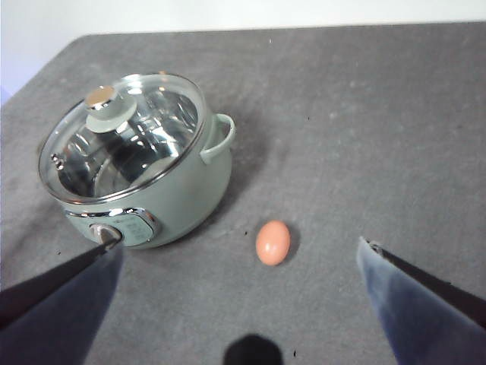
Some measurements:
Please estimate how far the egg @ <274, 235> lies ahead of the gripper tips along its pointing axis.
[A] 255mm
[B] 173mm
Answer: [A]
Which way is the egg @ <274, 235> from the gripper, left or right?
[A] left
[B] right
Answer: [B]
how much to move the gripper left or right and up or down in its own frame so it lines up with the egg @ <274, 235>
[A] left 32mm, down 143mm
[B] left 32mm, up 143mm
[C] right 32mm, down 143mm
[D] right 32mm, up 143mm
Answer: [C]
